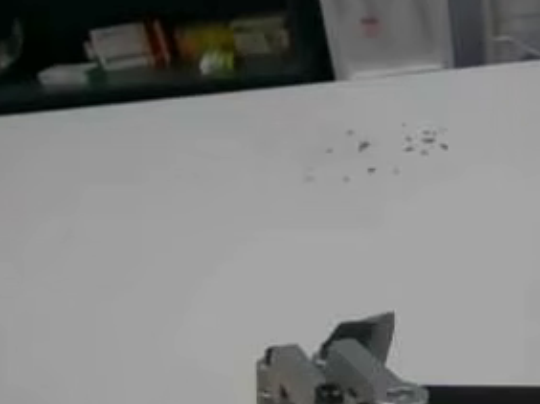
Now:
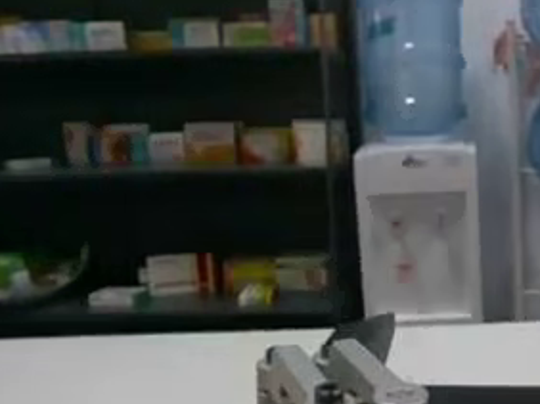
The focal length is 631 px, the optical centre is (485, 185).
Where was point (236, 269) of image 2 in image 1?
[190, 36]
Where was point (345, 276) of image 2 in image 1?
[308, 33]
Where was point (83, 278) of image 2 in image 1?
[24, 57]
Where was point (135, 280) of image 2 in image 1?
[82, 55]
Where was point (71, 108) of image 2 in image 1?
out of view
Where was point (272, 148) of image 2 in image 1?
out of view
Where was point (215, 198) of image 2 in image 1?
out of view
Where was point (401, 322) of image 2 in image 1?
[372, 78]
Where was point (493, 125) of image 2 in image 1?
out of view
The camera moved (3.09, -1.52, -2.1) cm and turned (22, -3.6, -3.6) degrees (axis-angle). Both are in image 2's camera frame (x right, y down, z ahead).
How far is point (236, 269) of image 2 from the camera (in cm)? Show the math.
Same point in image 1: (190, 36)
Lens distortion: small
Without the rotation = (190, 36) rotated by (-22, 3.6, 3.6) degrees = (245, 266)
Disparity in x = 245 - 236 = 9 px, too small to triangulate
Depth: about 182.5 cm
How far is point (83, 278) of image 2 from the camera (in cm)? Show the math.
Same point in image 1: (24, 57)
Lens distortion: too large to triangulate
Depth: about 187.7 cm
